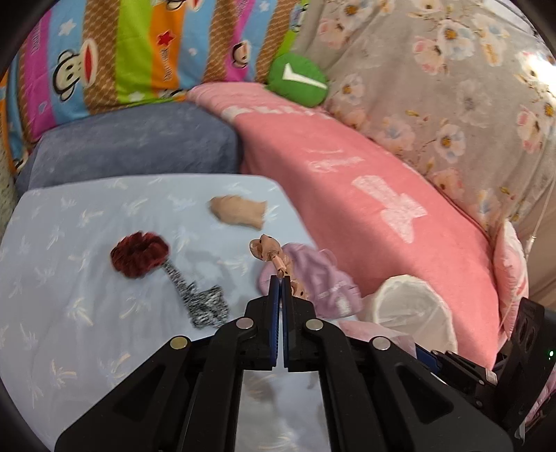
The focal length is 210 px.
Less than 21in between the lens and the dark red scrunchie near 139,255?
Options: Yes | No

Yes

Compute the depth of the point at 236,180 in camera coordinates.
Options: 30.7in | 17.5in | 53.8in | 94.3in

17.5in

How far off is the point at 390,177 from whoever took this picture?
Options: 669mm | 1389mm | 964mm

669mm

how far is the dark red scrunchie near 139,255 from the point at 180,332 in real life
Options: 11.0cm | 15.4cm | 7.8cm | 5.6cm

11.0cm

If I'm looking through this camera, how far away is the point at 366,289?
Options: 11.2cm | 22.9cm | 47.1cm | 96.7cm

47.1cm

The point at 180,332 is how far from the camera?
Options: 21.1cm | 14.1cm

21.1cm

